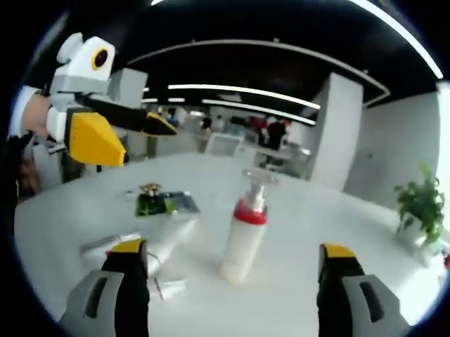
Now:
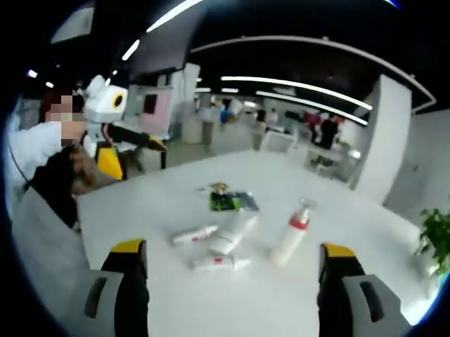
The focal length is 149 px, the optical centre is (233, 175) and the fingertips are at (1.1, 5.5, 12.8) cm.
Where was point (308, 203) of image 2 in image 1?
[260, 180]
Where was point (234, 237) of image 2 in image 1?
[162, 250]
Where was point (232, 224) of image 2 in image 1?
[160, 231]
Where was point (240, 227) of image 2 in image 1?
[170, 235]
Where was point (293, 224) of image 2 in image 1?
[242, 217]
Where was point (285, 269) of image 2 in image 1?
[245, 286]
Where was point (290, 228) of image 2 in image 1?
[237, 225]
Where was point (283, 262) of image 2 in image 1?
[241, 279]
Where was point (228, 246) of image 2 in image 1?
[151, 263]
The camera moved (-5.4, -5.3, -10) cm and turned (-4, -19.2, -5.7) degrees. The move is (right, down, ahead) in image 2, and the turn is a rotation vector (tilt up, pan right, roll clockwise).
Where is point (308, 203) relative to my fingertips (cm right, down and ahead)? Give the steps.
In image 1: (260, 180)
Lens distortion: too large to triangulate
Depth ≈ 24.5 cm
Right of the camera ≈ 13.6 cm
Down from the camera ≈ 5.2 cm
Offset = (right, down, depth) − fingertips = (13.6, 5.2, 24.5) − (1.1, 5.5, 12.8) = (12.5, -0.3, 11.7) cm
Between the fingers? no
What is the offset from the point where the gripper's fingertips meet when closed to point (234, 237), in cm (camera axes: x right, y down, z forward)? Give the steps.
In image 1: (162, 250)
Lens distortion: too large to triangulate
Depth ≈ 32.5 cm
Right of the camera ≈ 0.3 cm
Down from the camera ≈ 14.5 cm
Offset = (right, down, depth) − fingertips = (0.3, 14.5, 32.5) − (1.1, 5.5, 12.8) = (-0.8, 9.0, 19.7) cm
Between the fingers? no
